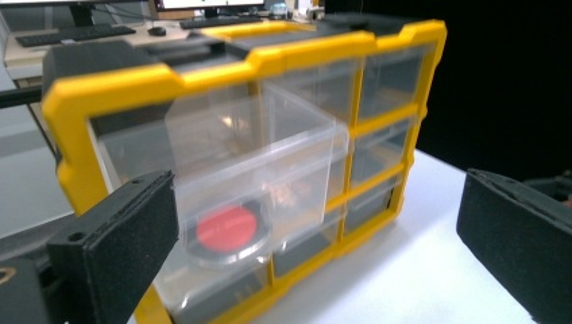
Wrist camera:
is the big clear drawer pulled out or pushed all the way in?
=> it's pulled out.
The point at 306,77 — depth? Tell me briefly.
=> Estimated at 25.1 cm.
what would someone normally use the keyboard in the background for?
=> it's used for typing on a computer.
Let me know the depth of the drawer located at 270,168. Tell me briefly.
=> Close to 15.1 cm.
If you measured from the camera, would the point at 14,185 or the point at 363,20 be closer? Tell me briefly.
=> The point at 363,20, I think.
Depth of the point at 254,145 from the viewer? Tell me briefly.
=> Looks like 22.1 cm.
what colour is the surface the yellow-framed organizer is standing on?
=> it's standing on a white surface.
